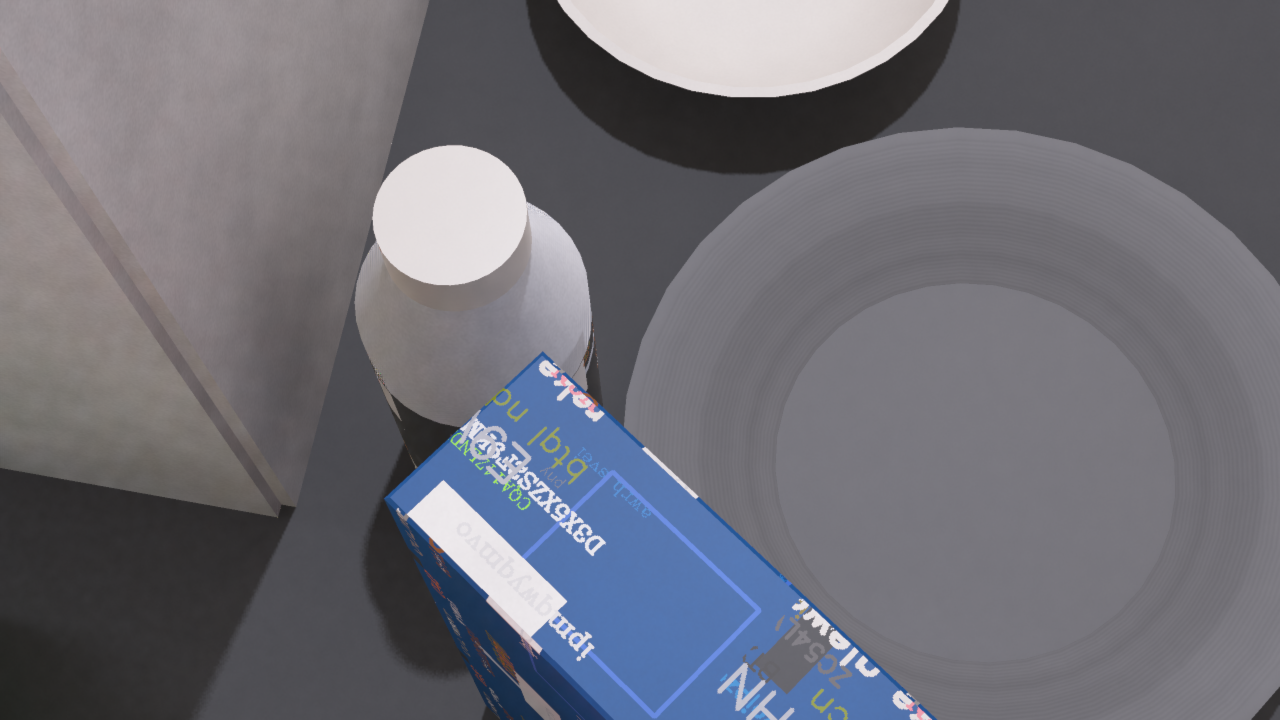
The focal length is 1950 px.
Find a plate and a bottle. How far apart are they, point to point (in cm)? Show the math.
Plate: at (991, 422), depth ≈ 49.6 cm
Bottle: at (466, 293), depth ≈ 37.7 cm
Difference across the image ≈ 12.6 cm
Depth difference = 49.6 - 37.7 = 11.9 cm
Distance = √(difference across the image² + depth difference²) = √(12.6² + 11.9²) = 17.3 cm
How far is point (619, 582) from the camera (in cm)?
31.0
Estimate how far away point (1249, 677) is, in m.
0.46
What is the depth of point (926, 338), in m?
0.51
